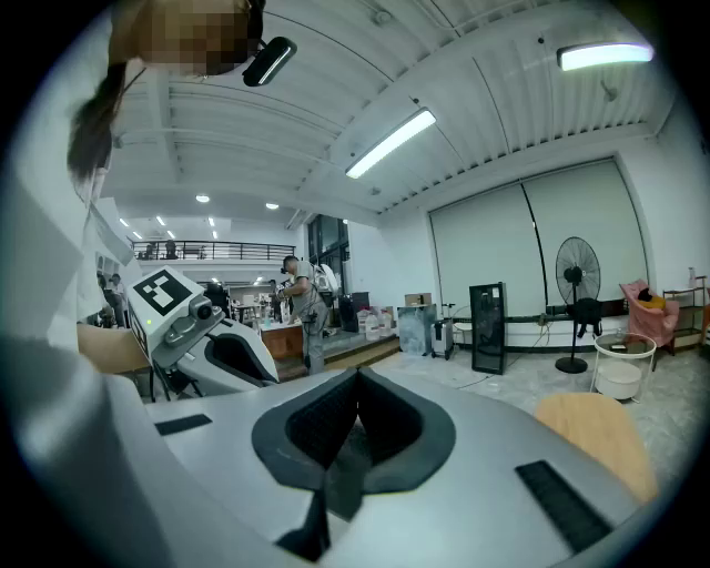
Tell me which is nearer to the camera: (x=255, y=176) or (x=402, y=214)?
(x=255, y=176)

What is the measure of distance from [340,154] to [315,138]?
364mm

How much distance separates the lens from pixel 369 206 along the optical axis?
3.472m

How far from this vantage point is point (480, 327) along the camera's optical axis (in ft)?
5.640

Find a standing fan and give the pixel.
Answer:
[578,282]

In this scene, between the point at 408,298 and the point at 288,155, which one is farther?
the point at 408,298

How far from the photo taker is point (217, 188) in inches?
71.66

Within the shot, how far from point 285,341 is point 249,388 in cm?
210.6

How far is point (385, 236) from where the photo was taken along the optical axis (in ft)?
12.506

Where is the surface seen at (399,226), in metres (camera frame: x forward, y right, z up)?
(3.497, 0.890, 1.295)

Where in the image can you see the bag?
(336, 479)

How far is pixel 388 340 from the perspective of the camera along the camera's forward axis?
324.1cm

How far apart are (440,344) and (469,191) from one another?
8.653 feet

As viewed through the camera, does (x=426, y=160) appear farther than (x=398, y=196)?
No

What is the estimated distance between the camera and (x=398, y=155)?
2029 mm

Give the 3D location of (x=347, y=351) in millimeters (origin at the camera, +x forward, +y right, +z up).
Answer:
(2616, -190, -1068)

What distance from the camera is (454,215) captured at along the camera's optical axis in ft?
9.158

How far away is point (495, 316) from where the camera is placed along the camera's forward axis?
5.206 feet

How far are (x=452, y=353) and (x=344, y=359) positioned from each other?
1746mm
